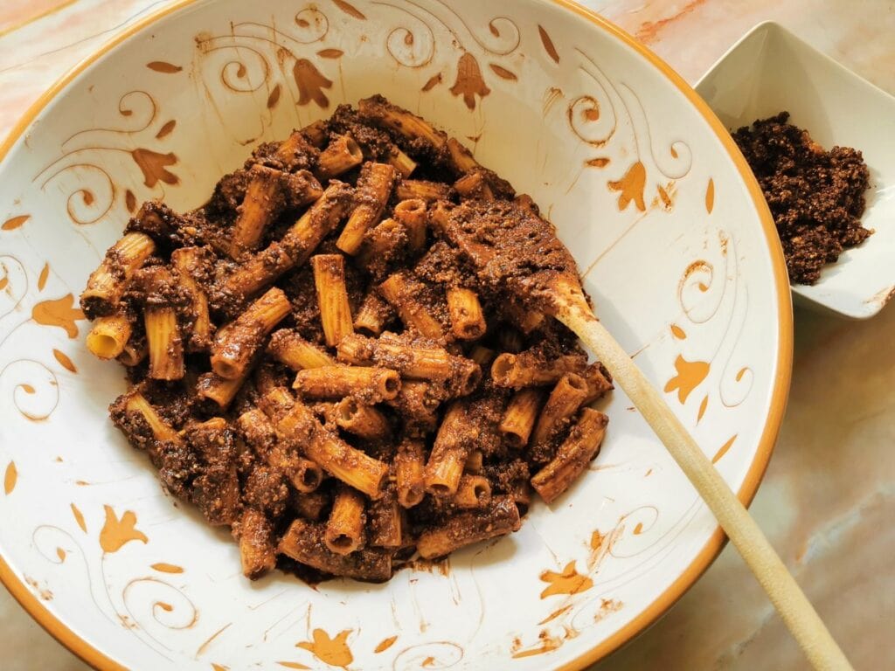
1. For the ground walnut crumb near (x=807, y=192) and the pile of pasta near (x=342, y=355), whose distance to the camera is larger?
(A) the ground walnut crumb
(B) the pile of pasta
A
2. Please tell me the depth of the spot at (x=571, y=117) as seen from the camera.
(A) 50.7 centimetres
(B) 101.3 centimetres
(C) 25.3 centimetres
A
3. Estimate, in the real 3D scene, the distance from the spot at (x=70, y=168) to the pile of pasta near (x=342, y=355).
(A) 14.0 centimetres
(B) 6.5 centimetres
A
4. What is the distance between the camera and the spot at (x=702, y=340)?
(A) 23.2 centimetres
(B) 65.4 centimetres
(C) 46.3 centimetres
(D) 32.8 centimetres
C
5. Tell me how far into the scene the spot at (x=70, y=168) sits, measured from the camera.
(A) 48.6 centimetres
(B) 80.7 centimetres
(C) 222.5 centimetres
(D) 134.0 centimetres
A
